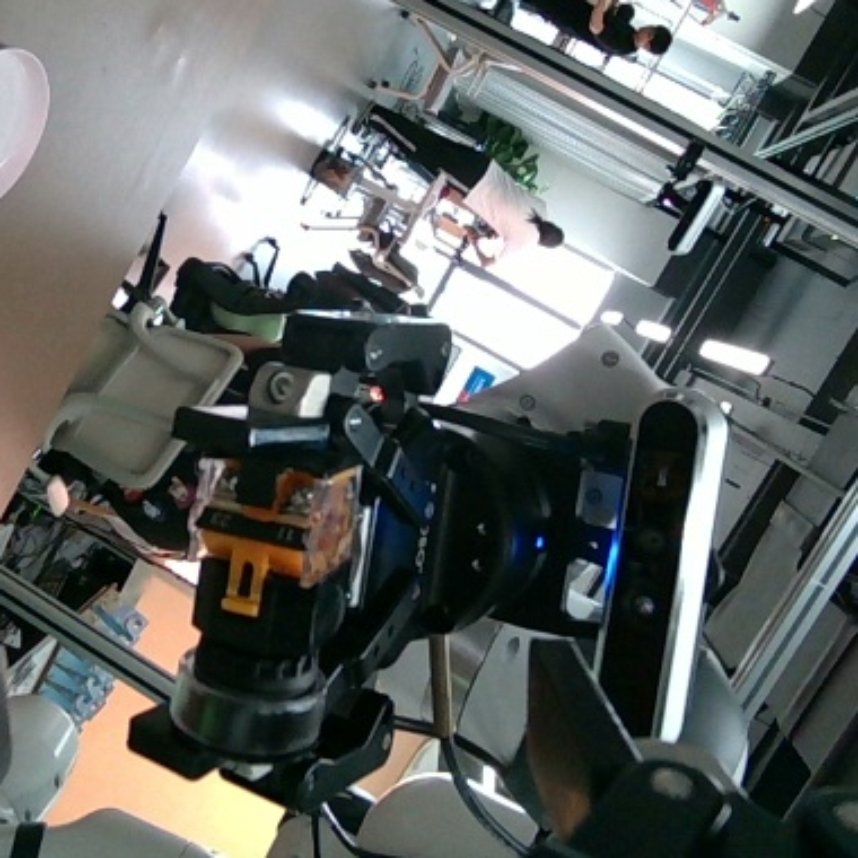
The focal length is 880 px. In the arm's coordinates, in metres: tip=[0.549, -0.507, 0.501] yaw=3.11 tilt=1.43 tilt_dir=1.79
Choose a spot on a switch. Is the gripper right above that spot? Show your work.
Switch: pixel (272, 543)
Where the gripper would land: left of the image
Error right in the image ~ 0.012 m
Error up in the image ~ -0.074 m
Image right, in the arm's axes = (cos(yaw), sin(yaw)) = (cos(3.11), sin(3.11)) = (-1.000, 0.032)
Image up, in the arm's axes = (-sin(yaw), cos(yaw)) = (-0.032, -1.000)
Move = error right * image right + error up * image up = 0.012 * (-1.000, 0.032) + (-0.074) * (-0.032, -1.000) = (-0.010, 0.074) m
Target = tip + move = (0.549, -0.507) + (-0.010, 0.074) = (0.539, -0.433) m
Length of the move = sqrt((-0.010)**2 + 0.074**2) = 0.075 m
Lined up (within 0.02 m)? 0.075 >= 0.02, so no
